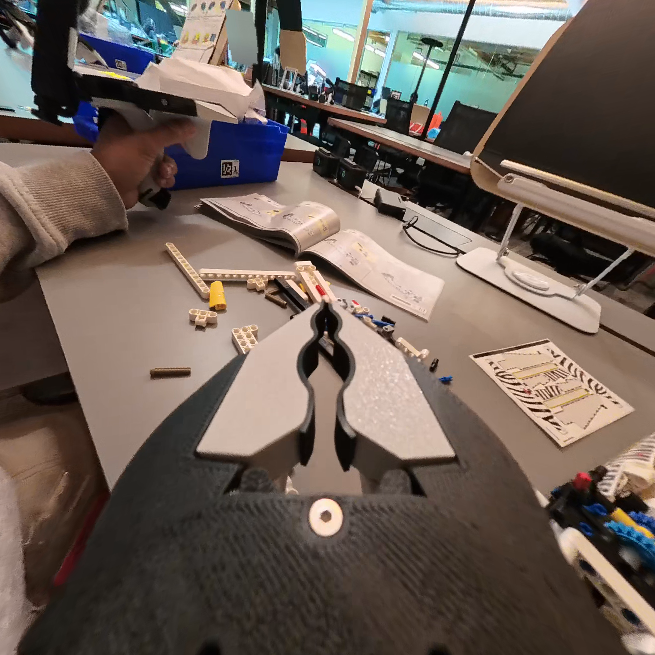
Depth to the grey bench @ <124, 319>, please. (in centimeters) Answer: 22.7 cm
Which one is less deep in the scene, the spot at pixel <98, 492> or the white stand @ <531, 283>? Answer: the spot at pixel <98, 492>
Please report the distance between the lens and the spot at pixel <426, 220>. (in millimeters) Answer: 650 mm
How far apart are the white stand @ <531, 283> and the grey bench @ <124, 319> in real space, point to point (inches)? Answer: 22.1 in
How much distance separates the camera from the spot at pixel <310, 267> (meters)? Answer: 0.324 m
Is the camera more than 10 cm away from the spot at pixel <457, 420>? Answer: nope
